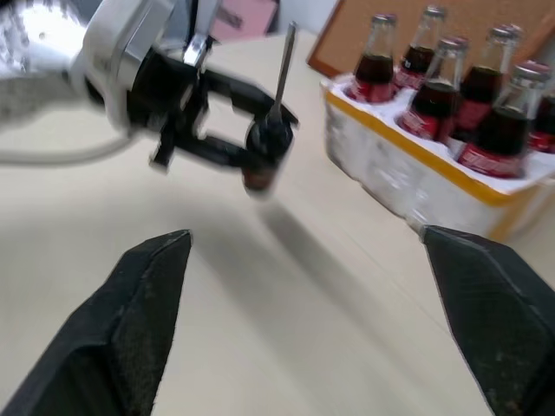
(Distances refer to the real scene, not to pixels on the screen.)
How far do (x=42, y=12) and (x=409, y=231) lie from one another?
376mm

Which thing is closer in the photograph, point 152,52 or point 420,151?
point 152,52

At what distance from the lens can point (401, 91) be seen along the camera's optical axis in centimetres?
42.8

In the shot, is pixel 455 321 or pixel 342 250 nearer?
pixel 455 321

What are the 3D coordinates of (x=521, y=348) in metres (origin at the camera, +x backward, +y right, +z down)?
(-0.061, 0.045, 0.025)

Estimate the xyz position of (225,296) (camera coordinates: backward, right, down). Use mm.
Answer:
(-310, -43, 80)

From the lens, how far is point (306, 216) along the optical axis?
1.296 feet

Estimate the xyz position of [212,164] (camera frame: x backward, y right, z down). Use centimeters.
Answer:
(-22.6, -4.1, -3.0)

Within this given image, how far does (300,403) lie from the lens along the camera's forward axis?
0.247 meters

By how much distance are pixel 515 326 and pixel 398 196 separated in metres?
0.335

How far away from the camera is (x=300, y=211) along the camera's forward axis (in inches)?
15.78

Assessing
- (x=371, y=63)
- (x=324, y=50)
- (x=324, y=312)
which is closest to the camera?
(x=324, y=312)

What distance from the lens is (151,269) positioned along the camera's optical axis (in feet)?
0.237

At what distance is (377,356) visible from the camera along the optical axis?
27.6cm

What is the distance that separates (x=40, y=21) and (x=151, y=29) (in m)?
0.105

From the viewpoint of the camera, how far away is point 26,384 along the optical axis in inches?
2.01

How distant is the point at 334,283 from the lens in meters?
0.327

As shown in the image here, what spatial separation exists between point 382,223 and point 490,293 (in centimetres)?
33.3

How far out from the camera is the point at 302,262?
1.132ft

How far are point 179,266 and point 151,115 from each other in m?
0.157

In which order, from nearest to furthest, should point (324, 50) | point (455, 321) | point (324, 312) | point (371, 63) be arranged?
point (455, 321) < point (324, 312) < point (371, 63) < point (324, 50)

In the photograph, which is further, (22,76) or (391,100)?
(391,100)

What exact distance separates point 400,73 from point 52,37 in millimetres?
384
